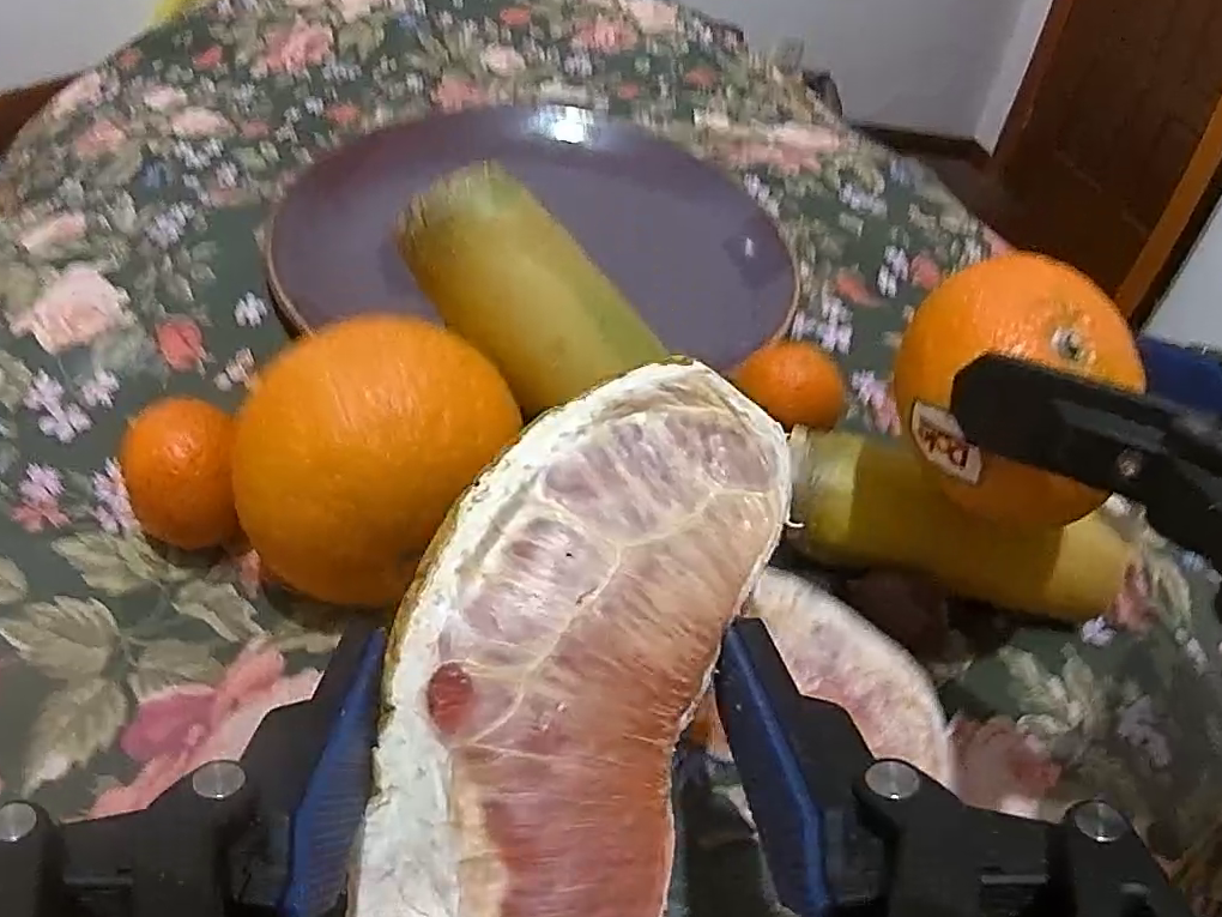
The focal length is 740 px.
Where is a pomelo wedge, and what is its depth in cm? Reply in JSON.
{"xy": [567, 610], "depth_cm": 10.8}
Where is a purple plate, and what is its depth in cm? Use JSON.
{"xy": [679, 237], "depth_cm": 28.6}
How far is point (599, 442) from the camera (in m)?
0.121
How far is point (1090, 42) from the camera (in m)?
1.437
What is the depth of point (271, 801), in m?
0.074
